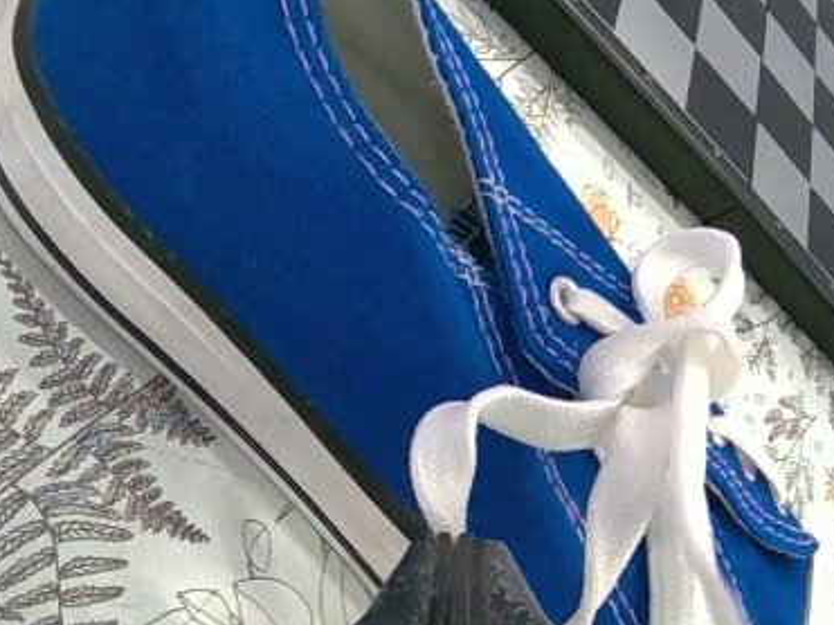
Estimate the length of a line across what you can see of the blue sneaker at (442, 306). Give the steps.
Physical span: about 7.7 cm
Edge pixels: (276, 475), (564, 183)
Span in the image = sqrt((564 - 276)^2 + (475 - 183)^2) = 410 px
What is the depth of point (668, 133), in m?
0.30
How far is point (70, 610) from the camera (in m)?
0.15
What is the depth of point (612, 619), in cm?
17.8
